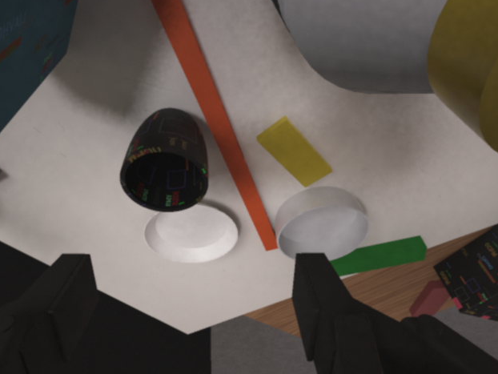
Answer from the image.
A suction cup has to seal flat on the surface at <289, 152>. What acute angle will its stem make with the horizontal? approx. 90 deg
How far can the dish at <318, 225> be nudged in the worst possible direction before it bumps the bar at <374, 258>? approx. 2.6 cm
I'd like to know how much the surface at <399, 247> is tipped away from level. approx. 90 deg
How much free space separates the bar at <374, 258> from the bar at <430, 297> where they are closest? approx. 8.3 cm
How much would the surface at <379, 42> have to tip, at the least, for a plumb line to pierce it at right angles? approx. 62 deg
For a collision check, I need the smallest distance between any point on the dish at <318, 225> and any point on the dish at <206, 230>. approx. 3.3 cm
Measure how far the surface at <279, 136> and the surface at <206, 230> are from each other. approx. 11.8 cm
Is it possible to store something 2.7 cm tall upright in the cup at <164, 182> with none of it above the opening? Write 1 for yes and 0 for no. 1
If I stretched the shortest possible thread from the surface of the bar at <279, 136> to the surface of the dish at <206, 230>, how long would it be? approx. 6.3 cm
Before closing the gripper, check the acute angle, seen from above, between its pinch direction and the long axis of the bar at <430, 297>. approx. 88 deg
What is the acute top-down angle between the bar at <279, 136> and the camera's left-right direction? approx. 51 deg
